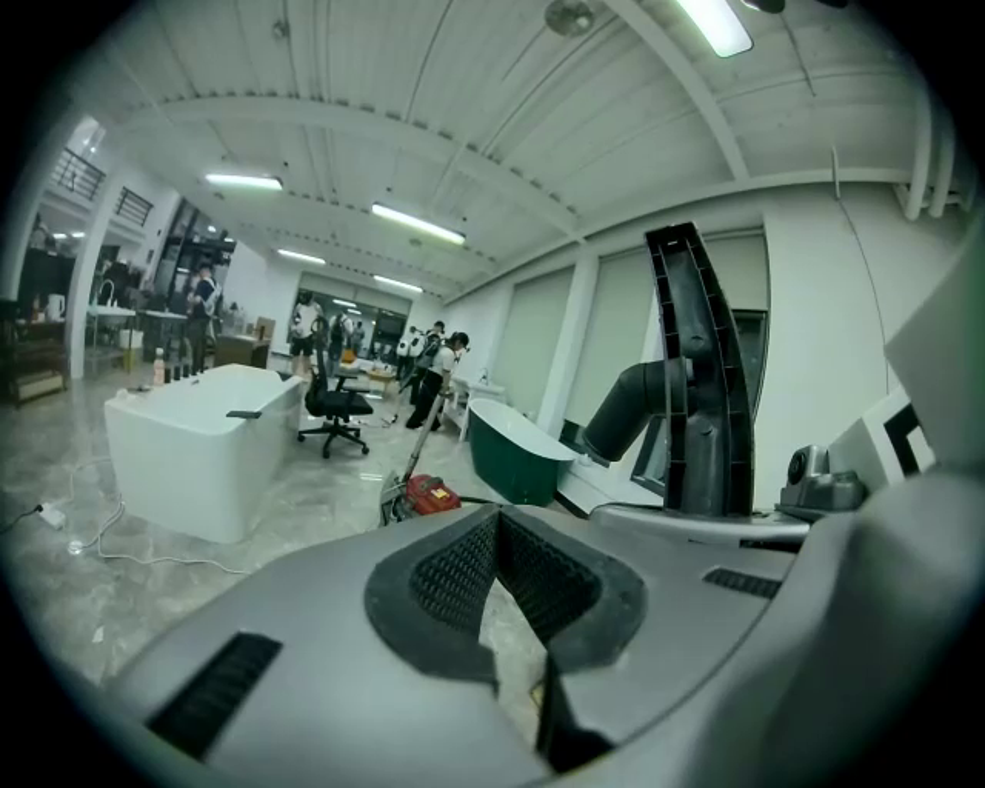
The green bathtub near (514, 456) — how wide is it in reality? About 0.94m.
